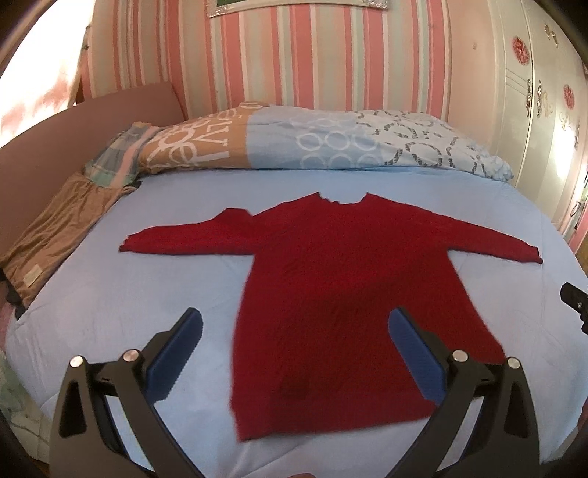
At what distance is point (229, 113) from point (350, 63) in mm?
938

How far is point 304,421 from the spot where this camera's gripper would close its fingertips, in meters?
0.176

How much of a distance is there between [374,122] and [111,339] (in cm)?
114.9

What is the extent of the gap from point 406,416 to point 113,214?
3.221 feet

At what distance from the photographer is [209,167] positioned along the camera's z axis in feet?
2.810

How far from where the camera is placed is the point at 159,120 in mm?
1261

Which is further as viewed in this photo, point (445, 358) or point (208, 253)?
point (208, 253)

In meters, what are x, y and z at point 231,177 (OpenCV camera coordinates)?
(-0.226, -0.230, 0.773)

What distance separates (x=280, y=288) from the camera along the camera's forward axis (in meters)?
0.360

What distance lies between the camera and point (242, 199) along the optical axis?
64.4 cm

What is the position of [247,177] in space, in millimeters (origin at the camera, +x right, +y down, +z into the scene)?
(-168, -227, 768)

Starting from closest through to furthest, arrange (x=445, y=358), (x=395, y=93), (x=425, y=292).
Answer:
(x=445, y=358)
(x=425, y=292)
(x=395, y=93)

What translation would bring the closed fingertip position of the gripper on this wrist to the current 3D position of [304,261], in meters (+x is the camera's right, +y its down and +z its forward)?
(0.018, 0.003, 0.287)

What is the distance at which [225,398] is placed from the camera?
231mm

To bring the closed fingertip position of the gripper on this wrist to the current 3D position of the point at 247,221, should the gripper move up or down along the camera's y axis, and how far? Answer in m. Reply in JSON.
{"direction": "up", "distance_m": 0.081}

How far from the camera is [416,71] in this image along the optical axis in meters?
1.160

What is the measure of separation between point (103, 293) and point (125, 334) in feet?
0.507

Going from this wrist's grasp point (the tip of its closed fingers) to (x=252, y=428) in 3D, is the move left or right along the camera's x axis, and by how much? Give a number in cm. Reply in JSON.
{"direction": "left", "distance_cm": 4.5}

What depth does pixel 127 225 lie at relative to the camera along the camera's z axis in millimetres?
573

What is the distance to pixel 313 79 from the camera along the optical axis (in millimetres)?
1342

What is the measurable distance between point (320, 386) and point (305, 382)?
0.019m

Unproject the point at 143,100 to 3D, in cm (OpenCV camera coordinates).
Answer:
(-105.6, -99.0, 109.1)

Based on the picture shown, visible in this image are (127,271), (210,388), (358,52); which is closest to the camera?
(210,388)

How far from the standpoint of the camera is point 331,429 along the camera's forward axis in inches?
7.44

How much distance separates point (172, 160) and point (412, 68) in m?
1.728

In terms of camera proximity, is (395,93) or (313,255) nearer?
(313,255)

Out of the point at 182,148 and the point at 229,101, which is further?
the point at 229,101
